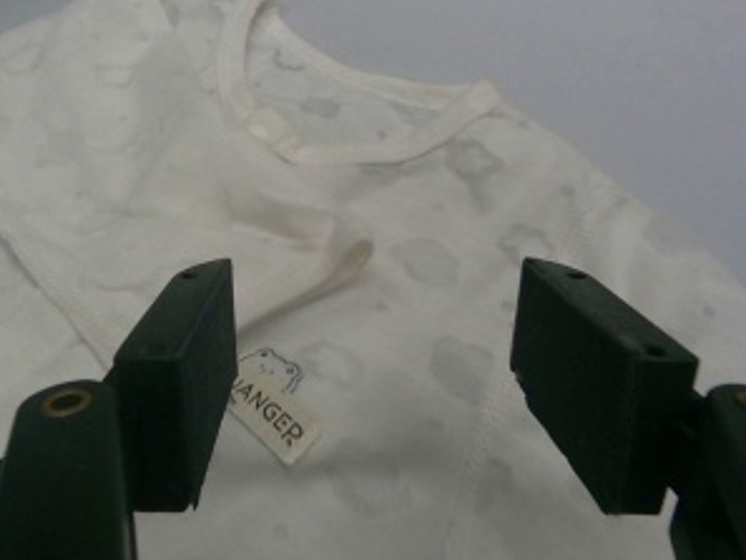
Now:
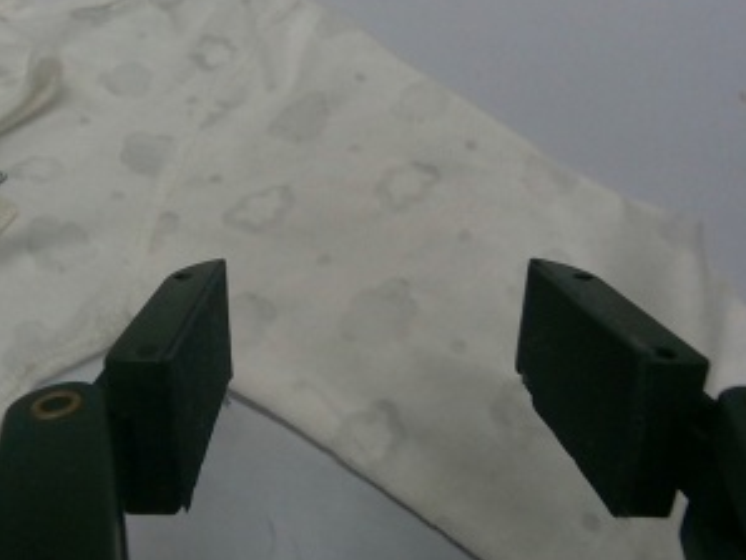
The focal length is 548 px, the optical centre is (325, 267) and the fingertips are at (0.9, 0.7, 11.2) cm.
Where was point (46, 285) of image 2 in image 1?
[351, 530]
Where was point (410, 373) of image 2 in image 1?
out of view
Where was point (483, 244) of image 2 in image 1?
out of view
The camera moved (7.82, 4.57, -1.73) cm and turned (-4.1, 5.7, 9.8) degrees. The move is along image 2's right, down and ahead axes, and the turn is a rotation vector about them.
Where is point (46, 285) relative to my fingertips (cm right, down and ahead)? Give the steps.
Match in image 1: (351, 530)
Lens distortion: small
With the camera's turn undone = (351, 530) rotated by (4.1, -5.7, -9.8) degrees = (336, 479)
Shift in x = 336 - 46 = 290 px
Pixels from centre = 336 - 325 = 11 px
Depth = (focal length * move right - pixels from centre * move ahead) / shift = (548 * 7.82 - 11 * (-1.73)) / 290 = (4285.36 - (-19.03)) / 290 = 4304.39 / 290 = 14.8 cm
Right of the camera = (x - centre x) * depth / focal length = (46 - 325) * 14.8 / 548 = -7.5 cm
Down from the camera = (y - centre y) * depth / focal length = (285 - 267) * 14.8 / 548 = 0.5 cm
Offset = (right, down, depth) - fingertips = (-7.5, 0.5, 14.8) - (0.9, 0.7, 11.2) = (-8.4, -0.2, 3.6) cm
Between the fingers? no
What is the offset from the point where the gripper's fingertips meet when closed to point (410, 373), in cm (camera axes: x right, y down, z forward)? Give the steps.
Match in image 1: out of view, so can't triangulate
Estimated depth: about 13.0 cm
Right of the camera = (x - centre x) * depth / focal length = (410 - 325) * 13.0 / 548 = 2.0 cm
Down from the camera = (y - centre y) * depth / focal length = (373 - 267) * 13.0 / 548 = 2.5 cm
Offset = (right, down, depth) - fingertips = (2.0, 2.5, 13.0) - (0.9, 0.7, 11.2) = (1.1, 1.8, 1.8) cm
Between the fingers? no
